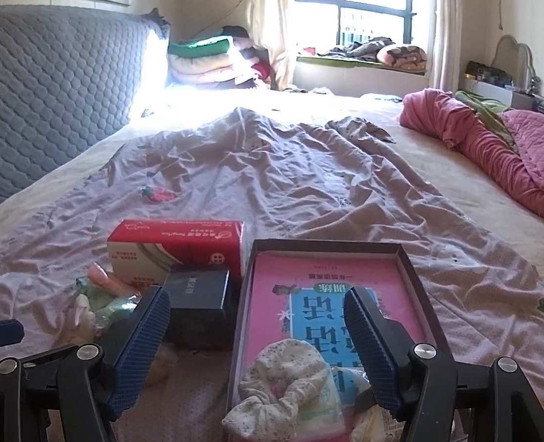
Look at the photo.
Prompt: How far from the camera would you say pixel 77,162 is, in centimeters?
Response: around 75.9 cm

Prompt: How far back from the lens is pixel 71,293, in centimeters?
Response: around 34.2 cm

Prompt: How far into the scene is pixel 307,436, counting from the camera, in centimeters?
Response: around 20.0 cm

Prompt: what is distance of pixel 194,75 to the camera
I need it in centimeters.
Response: around 174.6 cm

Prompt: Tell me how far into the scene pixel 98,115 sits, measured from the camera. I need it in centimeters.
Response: around 98.0 cm

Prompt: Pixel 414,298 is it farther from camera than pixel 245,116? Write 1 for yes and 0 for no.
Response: 0

